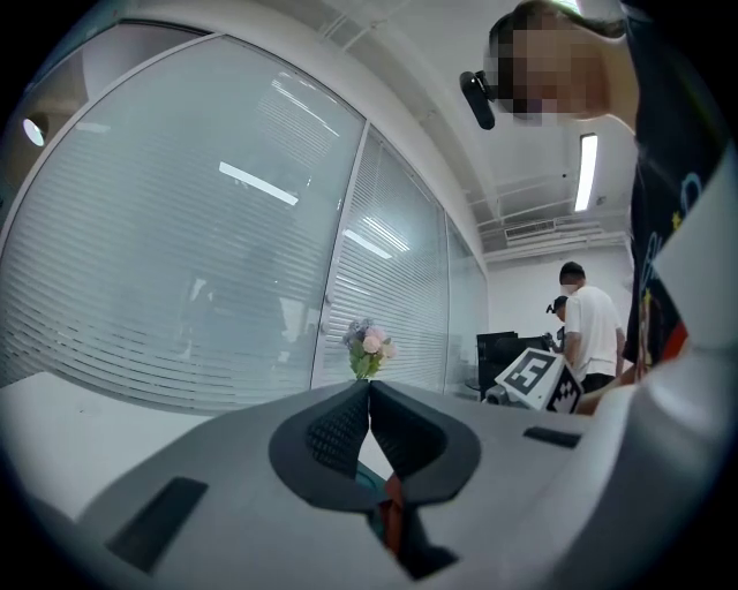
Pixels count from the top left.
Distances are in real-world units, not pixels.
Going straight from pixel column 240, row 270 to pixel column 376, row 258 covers 54.1 cm.
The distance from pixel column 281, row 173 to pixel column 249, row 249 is 30.0 cm.
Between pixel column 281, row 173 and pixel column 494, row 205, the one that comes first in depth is pixel column 281, row 173.
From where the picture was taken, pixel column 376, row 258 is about 77.7 cm away.
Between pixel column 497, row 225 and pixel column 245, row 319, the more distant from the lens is pixel column 497, row 225.
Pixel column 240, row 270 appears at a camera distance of 40.0 cm.
